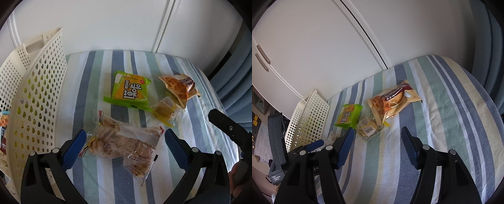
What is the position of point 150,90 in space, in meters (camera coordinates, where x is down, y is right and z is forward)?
(-0.025, 0.051, 0.189)

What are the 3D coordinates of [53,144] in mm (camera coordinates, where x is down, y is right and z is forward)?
(62, -108, 107)

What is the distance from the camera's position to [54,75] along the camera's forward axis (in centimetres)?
12.7

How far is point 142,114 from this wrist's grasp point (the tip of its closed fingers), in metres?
0.046

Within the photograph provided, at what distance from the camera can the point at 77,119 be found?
141mm

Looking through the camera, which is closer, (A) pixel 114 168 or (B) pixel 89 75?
(A) pixel 114 168

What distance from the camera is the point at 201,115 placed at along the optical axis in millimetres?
179

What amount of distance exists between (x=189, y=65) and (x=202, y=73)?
6.8 centimetres

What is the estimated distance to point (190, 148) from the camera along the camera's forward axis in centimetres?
6.4

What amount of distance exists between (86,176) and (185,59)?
0.430 metres

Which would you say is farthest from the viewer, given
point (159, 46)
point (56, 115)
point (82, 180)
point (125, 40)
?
point (159, 46)

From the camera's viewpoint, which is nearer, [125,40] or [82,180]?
[82,180]

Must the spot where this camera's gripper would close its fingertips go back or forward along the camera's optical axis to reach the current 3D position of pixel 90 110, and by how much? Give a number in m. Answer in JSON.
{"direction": "forward", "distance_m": 0.021}

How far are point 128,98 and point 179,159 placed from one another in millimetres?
106

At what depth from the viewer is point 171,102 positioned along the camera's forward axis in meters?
0.154

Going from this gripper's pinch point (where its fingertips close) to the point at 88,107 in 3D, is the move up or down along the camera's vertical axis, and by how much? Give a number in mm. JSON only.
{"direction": "up", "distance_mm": 28}

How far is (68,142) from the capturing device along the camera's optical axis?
73 mm

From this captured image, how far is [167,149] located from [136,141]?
7.8 centimetres

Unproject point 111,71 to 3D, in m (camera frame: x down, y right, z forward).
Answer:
(-0.067, -0.028, 0.199)

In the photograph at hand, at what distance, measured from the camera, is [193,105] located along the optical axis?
0.617 feet

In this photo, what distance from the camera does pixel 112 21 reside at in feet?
0.546

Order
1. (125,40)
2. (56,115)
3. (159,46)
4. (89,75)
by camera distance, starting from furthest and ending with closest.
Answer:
(159,46) > (125,40) > (89,75) > (56,115)

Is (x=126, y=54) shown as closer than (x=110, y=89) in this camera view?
No

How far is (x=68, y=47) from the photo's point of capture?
0.644ft

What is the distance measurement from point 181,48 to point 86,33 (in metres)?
0.298

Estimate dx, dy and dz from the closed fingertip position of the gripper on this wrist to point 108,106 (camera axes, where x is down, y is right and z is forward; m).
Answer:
(-0.029, -0.027, 0.029)

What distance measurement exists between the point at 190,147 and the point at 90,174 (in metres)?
0.128
